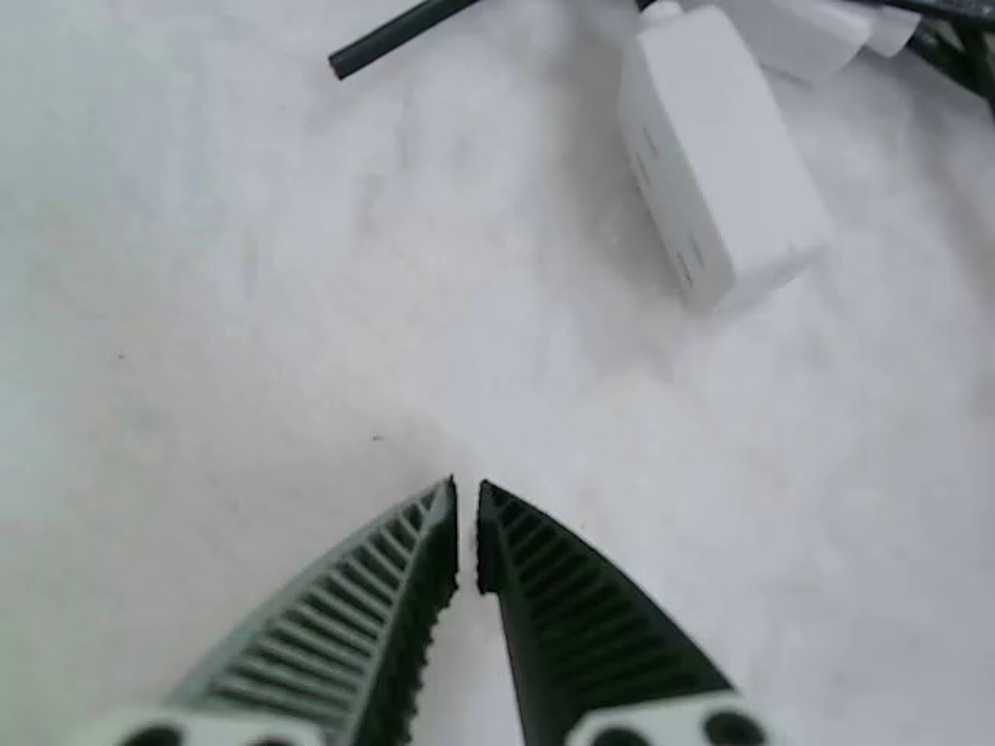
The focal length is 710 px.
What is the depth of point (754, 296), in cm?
15.1
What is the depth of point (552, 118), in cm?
16.4
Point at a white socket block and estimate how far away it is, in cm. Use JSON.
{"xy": [725, 157], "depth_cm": 13.7}
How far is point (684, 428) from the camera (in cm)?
15.5
